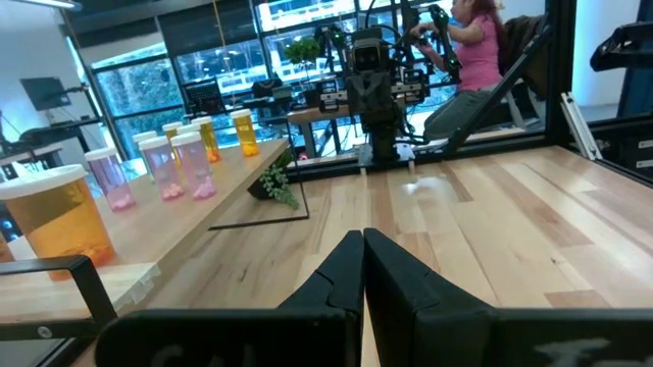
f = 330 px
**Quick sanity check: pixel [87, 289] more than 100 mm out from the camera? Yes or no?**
Yes

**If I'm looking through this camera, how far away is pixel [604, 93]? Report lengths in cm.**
351.9 cm, roughly.

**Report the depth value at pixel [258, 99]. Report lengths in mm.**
4425 mm.

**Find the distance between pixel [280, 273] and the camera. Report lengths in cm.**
About 43.9 cm.

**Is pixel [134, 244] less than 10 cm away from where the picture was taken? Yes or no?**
No

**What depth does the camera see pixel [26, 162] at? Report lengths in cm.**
Roughly 312.5 cm.

